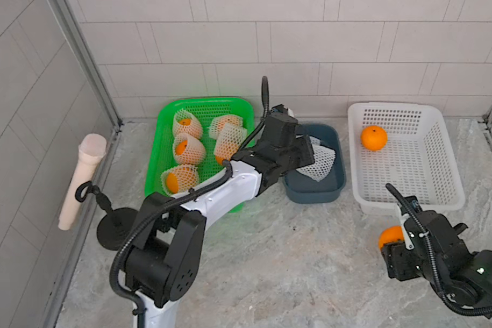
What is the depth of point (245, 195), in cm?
67.5
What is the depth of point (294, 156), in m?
0.836
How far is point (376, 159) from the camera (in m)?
1.123
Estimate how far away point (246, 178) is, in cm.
66.0
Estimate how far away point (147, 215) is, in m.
0.534
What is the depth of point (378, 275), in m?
0.909
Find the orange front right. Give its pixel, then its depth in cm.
(373, 137), 112.2 cm
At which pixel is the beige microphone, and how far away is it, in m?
(92, 147), 0.763 m
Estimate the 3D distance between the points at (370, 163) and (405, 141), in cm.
13.9
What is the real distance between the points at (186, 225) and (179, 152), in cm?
56.1
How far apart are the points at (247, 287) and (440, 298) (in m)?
0.451
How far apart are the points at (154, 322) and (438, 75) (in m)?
0.982
